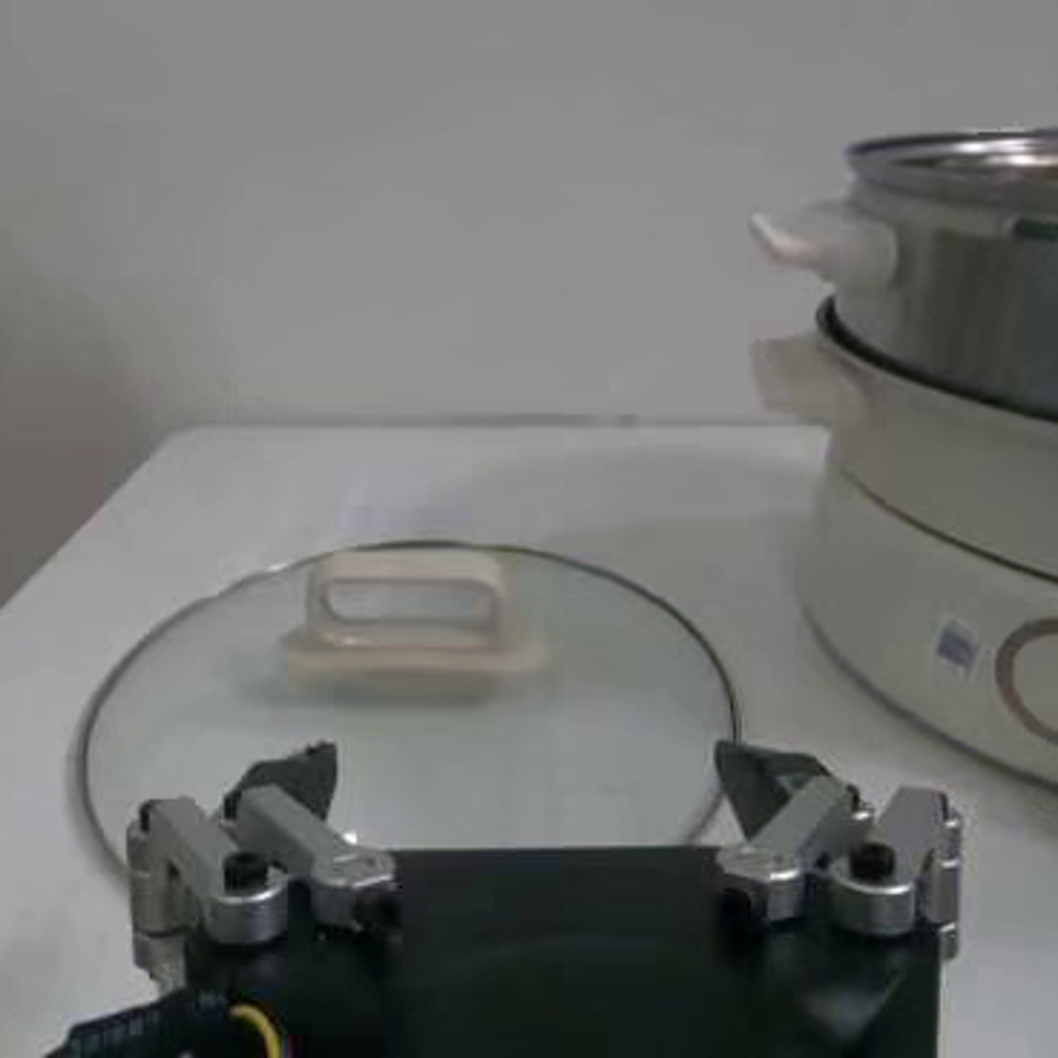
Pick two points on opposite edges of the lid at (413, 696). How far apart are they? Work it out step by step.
Physical size ~ 29.0 cm
Opposite edges: (91, 707), (729, 687)
Size in pixels = sqrt((729 - 91)**2 + (707 - 687)**2) = 638 px
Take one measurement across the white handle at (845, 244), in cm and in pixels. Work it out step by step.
Physical size ~ 4.9 cm
Opposite edges: (760, 244), (895, 244)
Size in pixels = 895 - 760 = 135 px
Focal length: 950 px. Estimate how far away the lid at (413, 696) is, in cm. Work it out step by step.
Distance = focal length * physical size / size in pixels = 950 * 29.0 / 638 = 43.2 cm
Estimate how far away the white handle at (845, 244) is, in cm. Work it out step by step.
Distance = focal length * physical size / size in pixels = 950 * 4.9 / 135 = 34.5 cm
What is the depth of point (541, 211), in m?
0.679
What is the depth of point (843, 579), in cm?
41.9
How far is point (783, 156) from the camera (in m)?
0.651
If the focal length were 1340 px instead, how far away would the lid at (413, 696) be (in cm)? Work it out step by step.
Distance = focal length * physical size / size in pixels = 1340 * 29.0 / 638 = 60.9 cm
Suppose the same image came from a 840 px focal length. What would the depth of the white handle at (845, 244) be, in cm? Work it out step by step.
Distance = focal length * physical size / size in pixels = 840 * 4.9 / 135 = 30.5 cm
